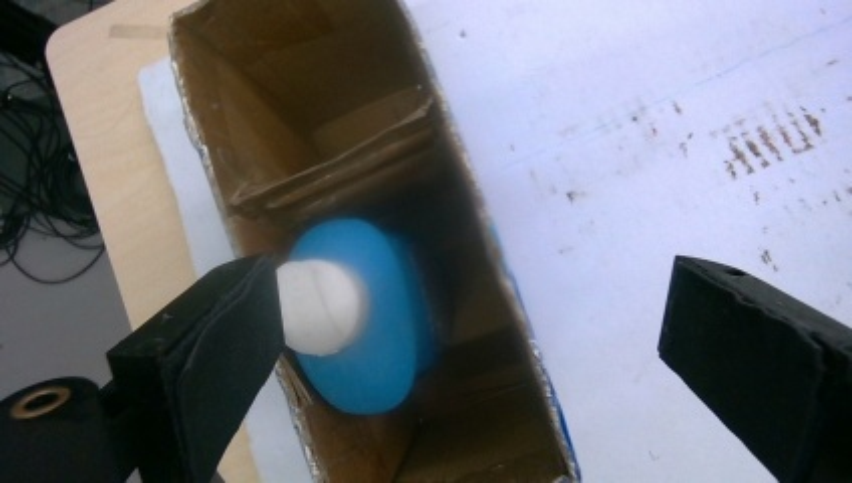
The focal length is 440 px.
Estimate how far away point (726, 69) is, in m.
0.324
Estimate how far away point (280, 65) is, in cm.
25.9
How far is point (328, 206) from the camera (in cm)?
25.1
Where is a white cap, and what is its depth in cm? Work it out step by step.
Location: (320, 288)
Endpoints: (322, 260), (322, 355)
Size in the image = 355 - 260 = 95 px
True size ≈ 3.2 cm
Depth = focal length · true size / size in the image = 440 · 3.2 / 95 = 14.8 cm
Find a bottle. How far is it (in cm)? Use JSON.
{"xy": [358, 335], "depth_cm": 16.0}
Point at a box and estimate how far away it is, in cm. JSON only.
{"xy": [320, 125], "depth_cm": 34.9}
